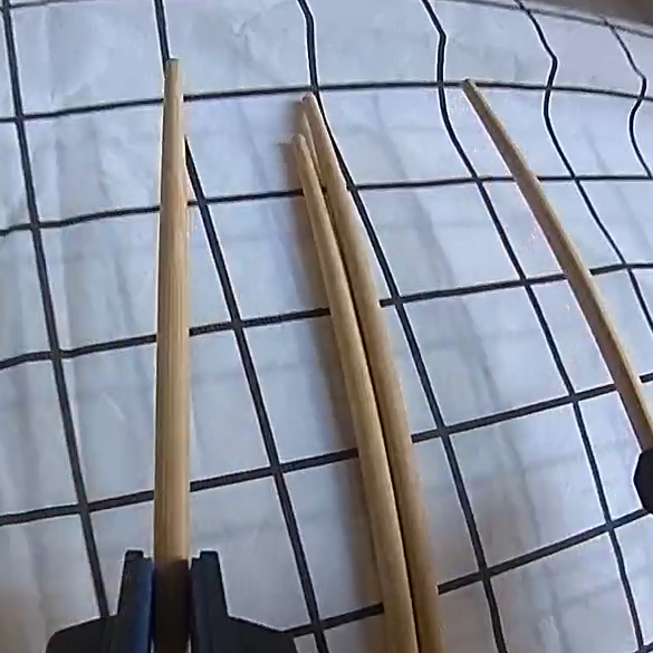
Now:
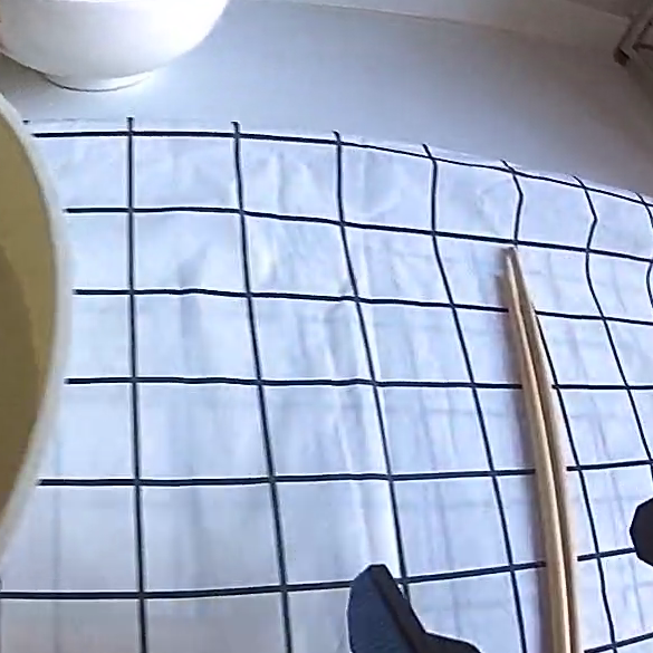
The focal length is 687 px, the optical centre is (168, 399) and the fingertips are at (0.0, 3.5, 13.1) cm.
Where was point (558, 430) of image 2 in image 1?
[397, 374]
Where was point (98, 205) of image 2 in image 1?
out of view
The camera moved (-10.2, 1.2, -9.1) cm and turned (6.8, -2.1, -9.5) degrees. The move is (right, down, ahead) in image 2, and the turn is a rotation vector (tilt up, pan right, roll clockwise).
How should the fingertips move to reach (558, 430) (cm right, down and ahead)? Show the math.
In image 1: (397, 374)
Lens distortion: too large to triangulate
Depth ≈ 25.5 cm
Right of the camera ≈ 16.4 cm
Down from the camera ≈ 1.3 cm
Offset = (right, down, depth) − fingertips = (16.4, 1.3, 25.5) − (0.0, 3.5, 13.1) = (16.4, -2.2, 12.4) cm
Between the fingers? no
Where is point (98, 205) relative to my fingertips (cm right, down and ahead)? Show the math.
In image 1: out of view, so can't triangulate
Depth ≈ 28.1 cm
Right of the camera ≈ -2.9 cm
Down from the camera ≈ -8.2 cm
Offset = (right, down, depth) − fingertips = (-2.9, -8.2, 28.1) − (0.0, 3.5, 13.1) = (-2.9, -11.7, 15.0) cm
Between the fingers? no
